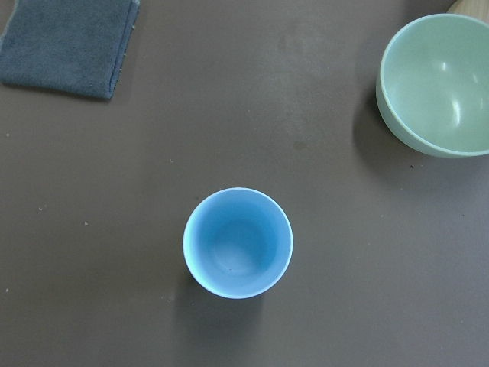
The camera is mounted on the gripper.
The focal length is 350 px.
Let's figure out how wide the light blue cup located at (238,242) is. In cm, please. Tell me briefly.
My estimate is 7.7cm.

